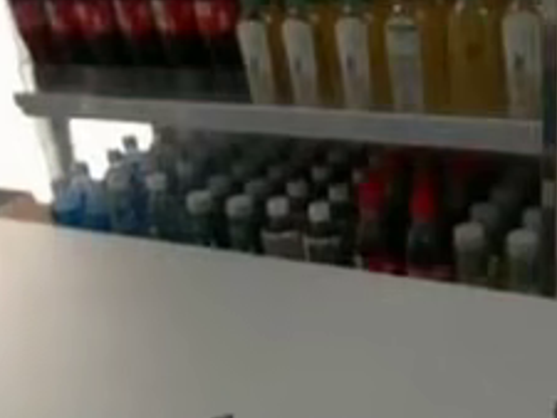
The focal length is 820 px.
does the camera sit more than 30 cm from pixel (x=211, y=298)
yep
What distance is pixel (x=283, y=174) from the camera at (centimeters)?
130.4 cm
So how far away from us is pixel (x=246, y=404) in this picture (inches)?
14.9 in
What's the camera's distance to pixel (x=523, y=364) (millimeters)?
366 mm
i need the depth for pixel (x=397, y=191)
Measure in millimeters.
1110 mm
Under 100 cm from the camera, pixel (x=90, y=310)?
yep
